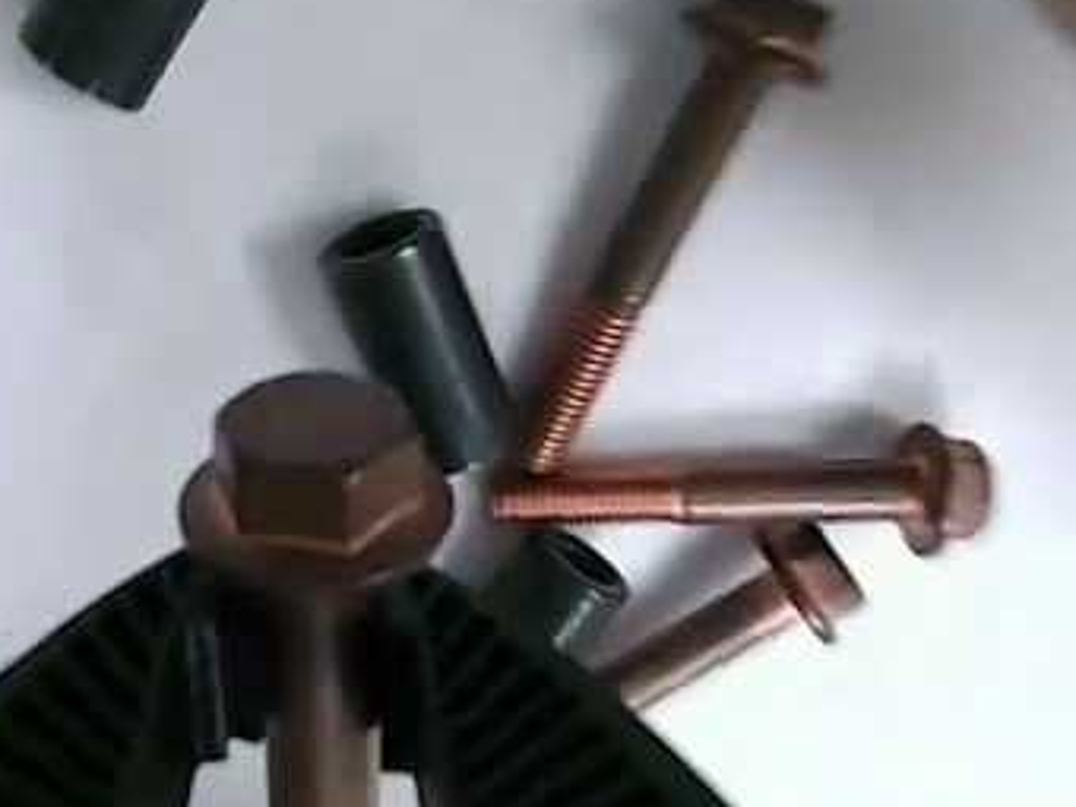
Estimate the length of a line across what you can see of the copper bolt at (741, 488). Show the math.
Physical size ≈ 7.4 cm
Edge pixels: (492, 488), (988, 488)
Apparent size = 988 − 492 = 496 px
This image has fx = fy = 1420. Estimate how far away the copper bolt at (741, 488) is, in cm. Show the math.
Depth = focal length × physical size ÷ apparent size = 1420 × 7.4 ÷ 496 = 21.2 cm
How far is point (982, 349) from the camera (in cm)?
22.4
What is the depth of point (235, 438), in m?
0.120
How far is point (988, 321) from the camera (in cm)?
22.2
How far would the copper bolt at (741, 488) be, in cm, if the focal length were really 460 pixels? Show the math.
Depth = focal length × physical size ÷ apparent size = 460 × 7.4 ÷ 496 = 6.9 cm
